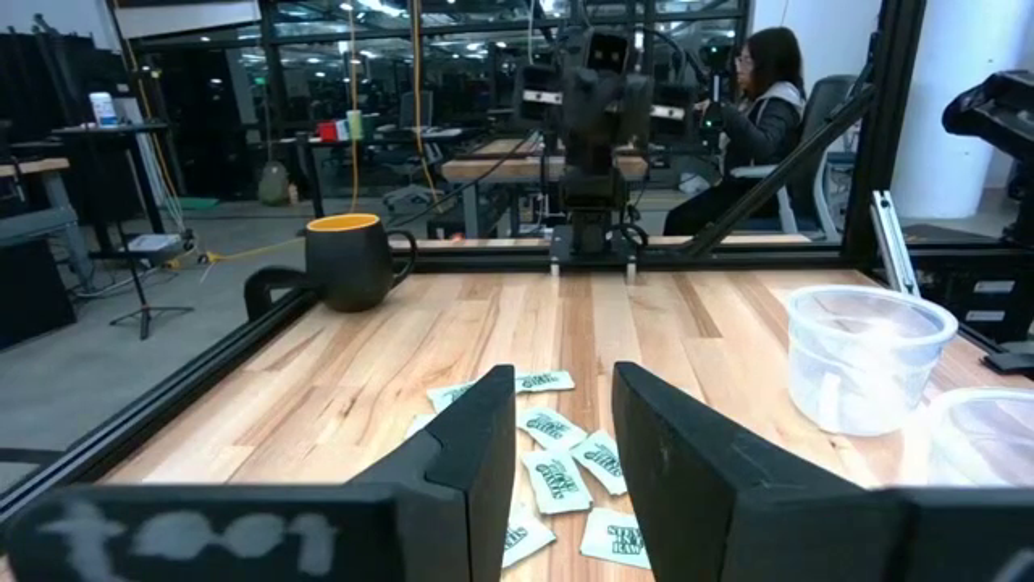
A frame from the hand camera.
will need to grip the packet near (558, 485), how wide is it 0.032 m.
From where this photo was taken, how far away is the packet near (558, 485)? 0.345 m.
